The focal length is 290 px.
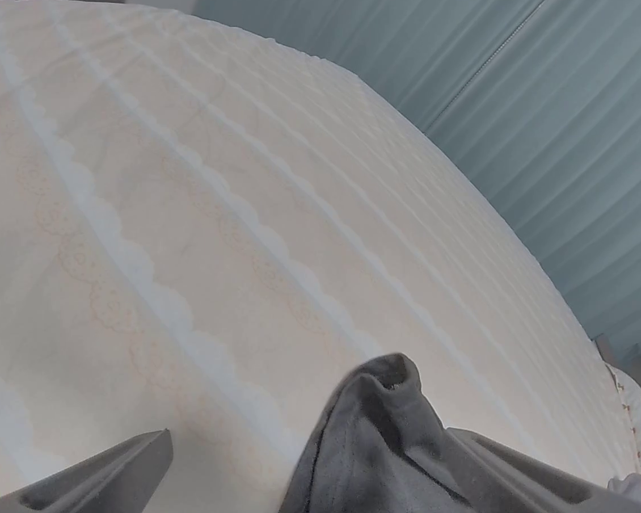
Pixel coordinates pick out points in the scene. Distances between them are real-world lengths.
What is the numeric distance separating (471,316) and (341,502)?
23.7 centimetres

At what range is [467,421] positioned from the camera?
17.6 centimetres

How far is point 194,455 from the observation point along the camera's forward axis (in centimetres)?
8.3

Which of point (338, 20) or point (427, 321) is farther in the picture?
point (338, 20)

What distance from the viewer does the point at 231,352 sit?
0.388 ft

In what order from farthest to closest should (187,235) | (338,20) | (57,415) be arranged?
(338,20) > (187,235) > (57,415)

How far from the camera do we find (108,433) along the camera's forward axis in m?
0.072

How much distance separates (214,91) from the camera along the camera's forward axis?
0.897 feet

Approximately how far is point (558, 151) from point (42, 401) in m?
1.498

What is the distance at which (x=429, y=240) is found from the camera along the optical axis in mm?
333

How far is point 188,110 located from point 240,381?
0.222 metres

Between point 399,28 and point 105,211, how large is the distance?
4.834 ft

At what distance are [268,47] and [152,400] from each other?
697mm

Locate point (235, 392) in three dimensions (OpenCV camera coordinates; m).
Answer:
(-0.034, 0.055, 0.108)

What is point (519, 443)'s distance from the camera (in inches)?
7.82

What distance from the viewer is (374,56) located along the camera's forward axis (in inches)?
47.99

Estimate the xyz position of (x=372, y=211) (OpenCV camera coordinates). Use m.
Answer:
(0.052, -0.045, 0.290)

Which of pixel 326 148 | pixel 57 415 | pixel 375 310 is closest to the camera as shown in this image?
pixel 57 415

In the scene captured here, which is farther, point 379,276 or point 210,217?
point 379,276

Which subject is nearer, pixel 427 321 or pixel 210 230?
pixel 210 230

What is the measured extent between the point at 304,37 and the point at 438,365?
1658mm

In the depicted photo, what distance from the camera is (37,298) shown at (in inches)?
3.22

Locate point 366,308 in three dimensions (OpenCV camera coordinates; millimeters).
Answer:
(30, 34, 189)
